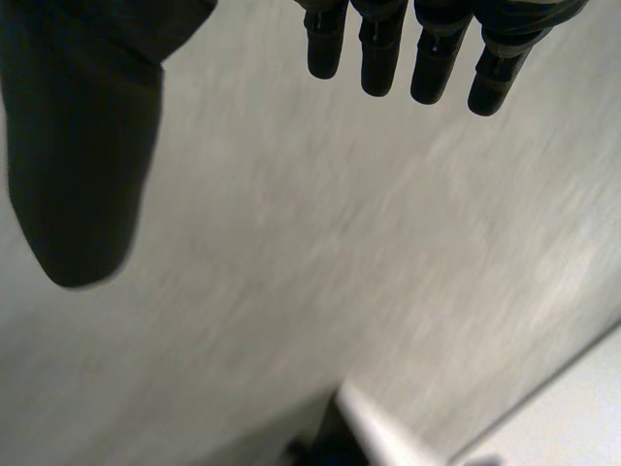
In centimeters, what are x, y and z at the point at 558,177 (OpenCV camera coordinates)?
(69.9, -14.6, 105.4)

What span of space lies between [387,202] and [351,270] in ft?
0.601

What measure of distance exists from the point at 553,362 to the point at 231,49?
1.874 metres

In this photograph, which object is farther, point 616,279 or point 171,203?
point 616,279

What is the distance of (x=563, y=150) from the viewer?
100.7cm

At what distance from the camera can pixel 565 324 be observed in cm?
154.9

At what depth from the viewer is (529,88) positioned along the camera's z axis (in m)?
0.856

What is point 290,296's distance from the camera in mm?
874

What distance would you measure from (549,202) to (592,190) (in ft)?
0.606

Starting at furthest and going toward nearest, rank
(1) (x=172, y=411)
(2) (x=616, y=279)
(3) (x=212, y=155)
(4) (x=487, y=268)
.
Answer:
(2) (x=616, y=279) → (4) (x=487, y=268) → (1) (x=172, y=411) → (3) (x=212, y=155)

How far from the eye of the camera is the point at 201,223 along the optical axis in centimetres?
70.0

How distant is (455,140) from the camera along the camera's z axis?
84.2cm

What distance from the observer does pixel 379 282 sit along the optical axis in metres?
0.971

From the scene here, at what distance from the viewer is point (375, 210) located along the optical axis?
84.8 centimetres

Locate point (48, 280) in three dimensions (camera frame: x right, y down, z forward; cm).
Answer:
(-43.7, 8.5, 63.9)

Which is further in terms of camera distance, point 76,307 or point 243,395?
point 243,395

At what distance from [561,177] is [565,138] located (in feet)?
0.401

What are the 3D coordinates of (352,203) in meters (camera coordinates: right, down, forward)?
(0.097, -0.056, 0.814)

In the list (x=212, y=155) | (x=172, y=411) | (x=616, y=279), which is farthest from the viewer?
(x=616, y=279)

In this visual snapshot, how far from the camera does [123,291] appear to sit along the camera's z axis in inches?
27.83

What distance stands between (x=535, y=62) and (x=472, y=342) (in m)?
0.897

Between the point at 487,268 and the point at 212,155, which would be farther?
the point at 487,268

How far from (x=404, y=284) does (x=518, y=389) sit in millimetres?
1127
